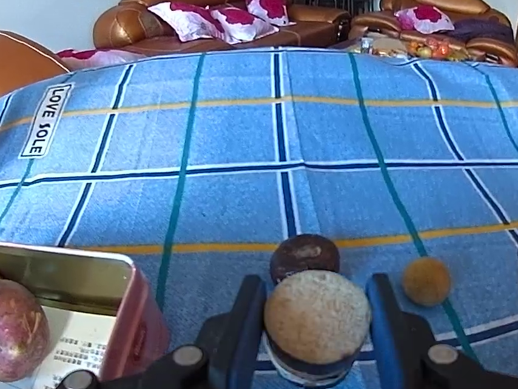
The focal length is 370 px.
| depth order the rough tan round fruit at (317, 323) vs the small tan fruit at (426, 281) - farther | The small tan fruit. |
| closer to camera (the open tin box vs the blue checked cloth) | The open tin box. |
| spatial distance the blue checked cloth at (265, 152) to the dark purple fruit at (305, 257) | 12.5 cm. |
